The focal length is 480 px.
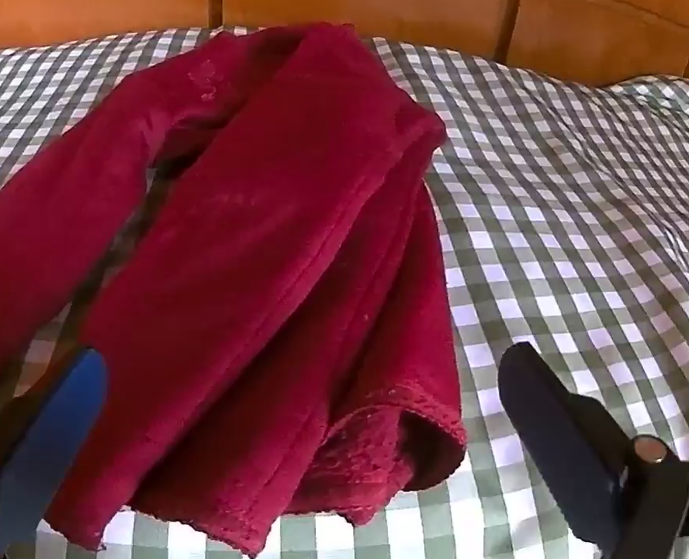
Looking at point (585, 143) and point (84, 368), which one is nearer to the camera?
point (84, 368)

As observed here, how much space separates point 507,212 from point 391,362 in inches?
8.54

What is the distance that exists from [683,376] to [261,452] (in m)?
0.261

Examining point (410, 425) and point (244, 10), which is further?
point (244, 10)

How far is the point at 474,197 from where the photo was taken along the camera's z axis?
34.1cm

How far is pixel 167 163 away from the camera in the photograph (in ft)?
0.964

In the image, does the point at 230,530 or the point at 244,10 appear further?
the point at 244,10

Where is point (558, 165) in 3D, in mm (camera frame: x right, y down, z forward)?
(197, -98, 393)

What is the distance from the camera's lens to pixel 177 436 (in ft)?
0.439

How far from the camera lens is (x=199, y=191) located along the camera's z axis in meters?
0.205

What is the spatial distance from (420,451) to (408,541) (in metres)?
0.044

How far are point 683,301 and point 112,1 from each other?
653mm

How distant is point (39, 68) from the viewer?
1.360ft

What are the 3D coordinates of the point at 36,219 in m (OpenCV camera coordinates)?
(-0.160, -0.027, 0.209)

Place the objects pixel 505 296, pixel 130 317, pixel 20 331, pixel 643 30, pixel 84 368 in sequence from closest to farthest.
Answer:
1. pixel 84 368
2. pixel 130 317
3. pixel 20 331
4. pixel 505 296
5. pixel 643 30

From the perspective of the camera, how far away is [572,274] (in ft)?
0.966

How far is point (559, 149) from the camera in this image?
1.350 ft

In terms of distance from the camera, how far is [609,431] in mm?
75

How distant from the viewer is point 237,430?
5.41 inches

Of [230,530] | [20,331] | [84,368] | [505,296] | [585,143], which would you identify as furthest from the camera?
[585,143]

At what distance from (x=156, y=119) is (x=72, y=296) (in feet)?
0.409

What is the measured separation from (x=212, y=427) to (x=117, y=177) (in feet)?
0.560

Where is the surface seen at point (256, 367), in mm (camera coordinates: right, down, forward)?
(-29, 30, 155)
